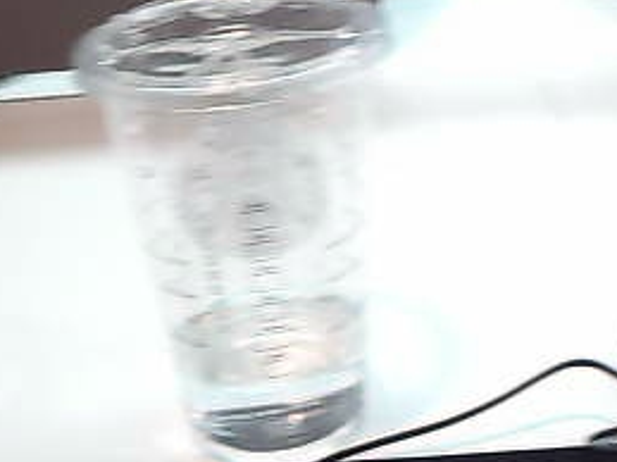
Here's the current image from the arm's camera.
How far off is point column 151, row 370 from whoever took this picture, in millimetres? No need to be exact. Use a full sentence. The z-distance from the camera to point column 151, row 370 is 432 millimeters.
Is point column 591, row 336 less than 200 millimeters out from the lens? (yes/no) No.
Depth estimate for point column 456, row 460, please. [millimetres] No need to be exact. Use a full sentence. The camera's distance to point column 456, row 460 comes out to 353 millimeters.
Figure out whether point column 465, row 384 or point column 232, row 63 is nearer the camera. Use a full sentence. Out of point column 232, row 63 and point column 465, row 384, closest to the camera is point column 232, row 63.
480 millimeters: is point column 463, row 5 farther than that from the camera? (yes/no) Yes.
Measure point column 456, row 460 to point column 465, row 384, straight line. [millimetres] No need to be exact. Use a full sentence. The distance from point column 456, row 460 to point column 465, row 384 is 54 millimeters.
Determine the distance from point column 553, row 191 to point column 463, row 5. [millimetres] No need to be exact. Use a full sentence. distance from point column 553, row 191 to point column 463, row 5 is roughly 347 millimeters
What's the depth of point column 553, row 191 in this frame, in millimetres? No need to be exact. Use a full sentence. The picture puts point column 553, row 191 at a depth of 541 millimeters.
